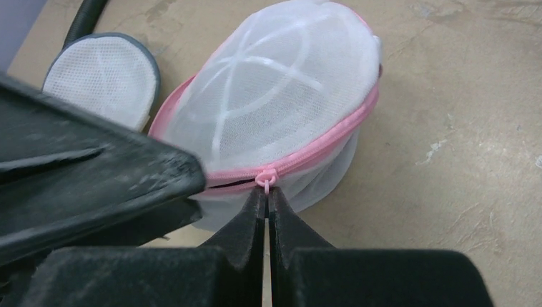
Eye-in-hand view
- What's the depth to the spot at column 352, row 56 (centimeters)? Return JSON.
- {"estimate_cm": 15.9}
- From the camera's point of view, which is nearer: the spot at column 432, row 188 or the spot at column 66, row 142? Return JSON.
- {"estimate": "spot at column 66, row 142"}
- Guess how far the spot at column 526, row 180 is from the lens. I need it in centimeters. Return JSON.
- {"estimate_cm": 21.9}
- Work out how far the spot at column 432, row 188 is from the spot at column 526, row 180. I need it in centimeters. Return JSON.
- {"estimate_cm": 6.1}
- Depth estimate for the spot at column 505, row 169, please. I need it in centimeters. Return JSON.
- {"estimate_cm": 22.6}
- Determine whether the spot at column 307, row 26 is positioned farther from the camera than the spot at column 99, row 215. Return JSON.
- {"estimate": true}
